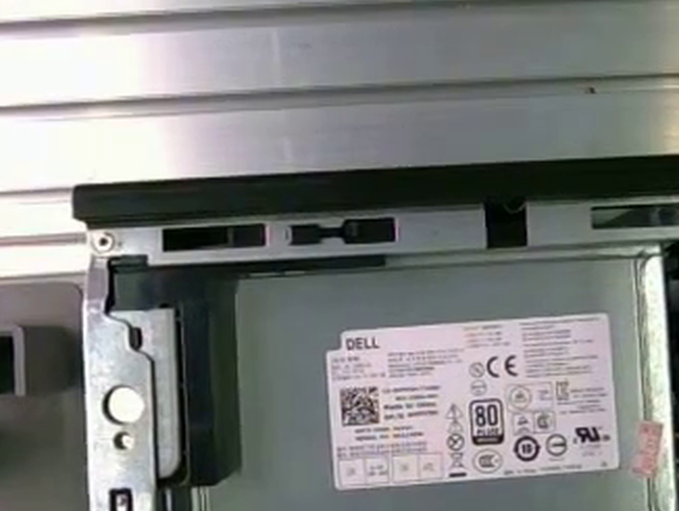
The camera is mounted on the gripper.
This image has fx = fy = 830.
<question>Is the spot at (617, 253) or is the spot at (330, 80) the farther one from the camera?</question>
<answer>The spot at (330, 80).</answer>
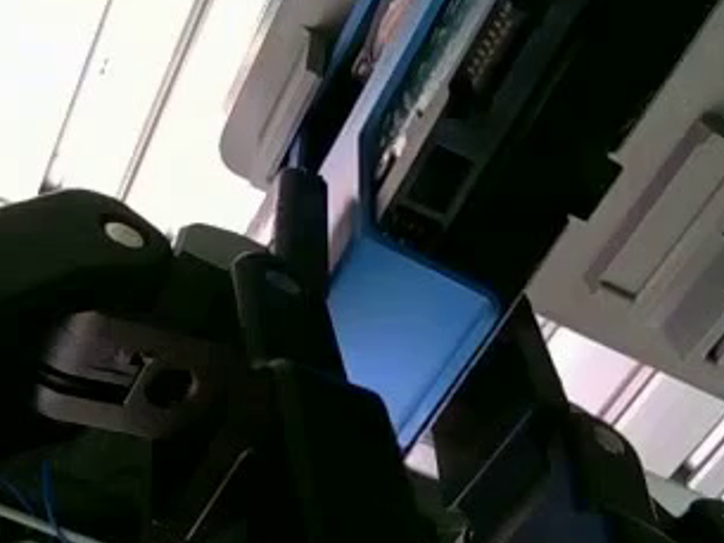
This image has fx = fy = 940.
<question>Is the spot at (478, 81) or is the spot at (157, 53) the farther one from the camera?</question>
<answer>The spot at (157, 53).</answer>
